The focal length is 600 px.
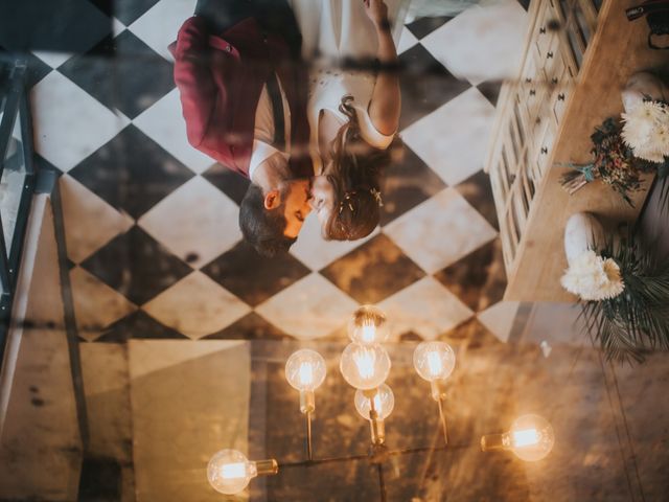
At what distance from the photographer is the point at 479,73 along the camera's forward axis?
2199mm

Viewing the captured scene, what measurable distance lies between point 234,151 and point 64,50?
25.8 inches

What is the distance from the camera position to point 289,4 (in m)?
2.03

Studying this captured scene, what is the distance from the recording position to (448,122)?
2.30m

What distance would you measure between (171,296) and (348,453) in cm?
120

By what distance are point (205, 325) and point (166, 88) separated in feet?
3.83

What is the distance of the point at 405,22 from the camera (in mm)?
2068

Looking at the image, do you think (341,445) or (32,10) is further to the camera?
(341,445)

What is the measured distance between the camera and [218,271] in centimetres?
261

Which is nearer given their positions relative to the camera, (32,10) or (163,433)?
(32,10)

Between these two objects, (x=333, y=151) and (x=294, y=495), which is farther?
(x=294, y=495)

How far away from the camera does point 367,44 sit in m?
2.09

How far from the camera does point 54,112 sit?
7.07 ft

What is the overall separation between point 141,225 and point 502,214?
4.89 ft

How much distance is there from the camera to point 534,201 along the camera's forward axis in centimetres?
228

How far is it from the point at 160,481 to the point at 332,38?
86.4 inches

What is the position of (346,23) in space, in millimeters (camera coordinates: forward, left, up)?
(2041, -41, 773)

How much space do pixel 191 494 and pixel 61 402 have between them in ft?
2.46

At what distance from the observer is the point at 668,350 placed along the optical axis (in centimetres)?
297

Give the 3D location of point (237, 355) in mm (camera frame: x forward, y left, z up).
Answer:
(2936, 473, -509)

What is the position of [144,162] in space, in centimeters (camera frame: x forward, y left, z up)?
(228, 72, 34)
